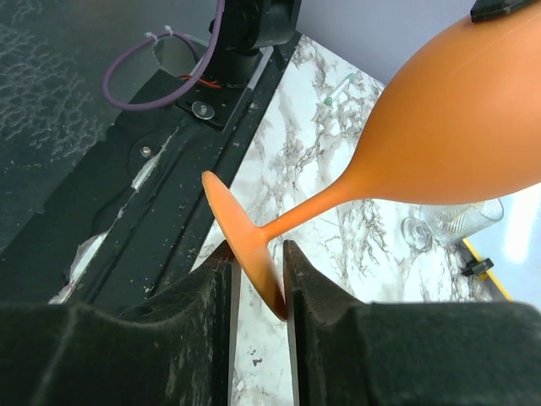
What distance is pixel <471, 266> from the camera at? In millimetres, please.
488 mm

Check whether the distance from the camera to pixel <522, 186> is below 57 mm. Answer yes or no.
No

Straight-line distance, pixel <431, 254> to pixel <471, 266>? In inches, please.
2.5 in

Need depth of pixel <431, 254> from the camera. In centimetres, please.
48.7 cm

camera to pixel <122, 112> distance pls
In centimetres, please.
38.5 cm

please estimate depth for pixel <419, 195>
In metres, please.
0.137 m

